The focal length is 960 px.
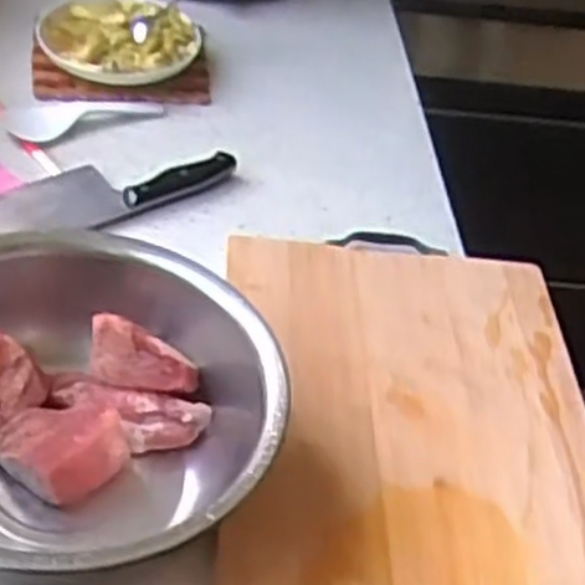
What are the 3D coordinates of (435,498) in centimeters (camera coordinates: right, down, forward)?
(9.8, 14.3, 67.1)

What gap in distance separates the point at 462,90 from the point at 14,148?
0.805 m

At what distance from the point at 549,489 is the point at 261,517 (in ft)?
0.698

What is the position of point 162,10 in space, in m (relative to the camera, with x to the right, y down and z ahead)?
(-0.141, -0.302, 1.042)

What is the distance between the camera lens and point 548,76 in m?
1.505

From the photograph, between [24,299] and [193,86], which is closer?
[24,299]

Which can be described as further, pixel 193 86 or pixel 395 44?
pixel 395 44

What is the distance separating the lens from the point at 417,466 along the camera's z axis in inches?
27.03

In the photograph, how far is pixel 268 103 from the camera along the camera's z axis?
104.4cm

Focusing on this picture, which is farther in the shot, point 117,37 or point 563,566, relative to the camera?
point 117,37

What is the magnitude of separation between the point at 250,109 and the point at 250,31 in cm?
15.5

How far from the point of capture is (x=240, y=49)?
1.125 m

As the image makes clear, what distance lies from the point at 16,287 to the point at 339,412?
9.83 inches

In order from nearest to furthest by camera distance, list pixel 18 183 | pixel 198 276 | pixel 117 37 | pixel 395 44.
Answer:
1. pixel 198 276
2. pixel 18 183
3. pixel 117 37
4. pixel 395 44

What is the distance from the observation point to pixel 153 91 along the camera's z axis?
100.5cm

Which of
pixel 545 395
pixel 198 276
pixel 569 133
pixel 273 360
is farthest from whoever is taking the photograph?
pixel 569 133

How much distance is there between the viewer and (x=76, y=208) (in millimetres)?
857

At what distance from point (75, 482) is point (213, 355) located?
141mm

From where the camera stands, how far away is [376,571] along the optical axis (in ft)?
1.976

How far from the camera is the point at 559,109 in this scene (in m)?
1.547

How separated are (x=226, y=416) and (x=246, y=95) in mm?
485

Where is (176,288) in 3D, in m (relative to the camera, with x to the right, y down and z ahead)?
(-0.082, -0.003, 0.677)

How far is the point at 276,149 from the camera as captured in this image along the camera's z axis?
97.6 centimetres
